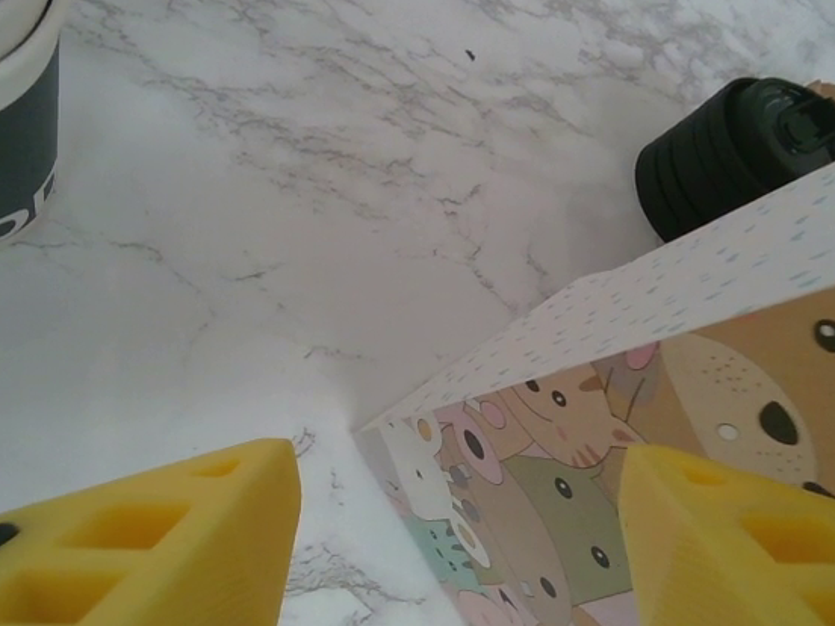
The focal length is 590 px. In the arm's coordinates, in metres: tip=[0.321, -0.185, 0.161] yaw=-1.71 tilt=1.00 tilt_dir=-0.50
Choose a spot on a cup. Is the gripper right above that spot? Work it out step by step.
Cup: at (15, 92)
Where the gripper would land: (268, 503)
Offset right in the image ≈ -0.087 m
Offset up in the image ≈ 0.083 m
Image right, in the arm's axes = (cos(yaw), sin(yaw)) = (cos(-1.71), sin(-1.71)) = (-0.139, -0.990)
Image up, in the arm's axes = (-sin(yaw), cos(yaw)) = (0.990, -0.139)
Move = offset right × image right + offset up × image up = -0.087 × (-0.139, -0.990) + 0.083 × (0.990, -0.139) = (0.094, 0.075) m
Goal = tip + move = (0.321, -0.185) + (0.094, 0.075) = (0.415, -0.110) m
Length of the move = √(0.094² + 0.075²) = 0.120 m
Lined up (within 0.02 m)? 0.120 ≥ 0.02, so no
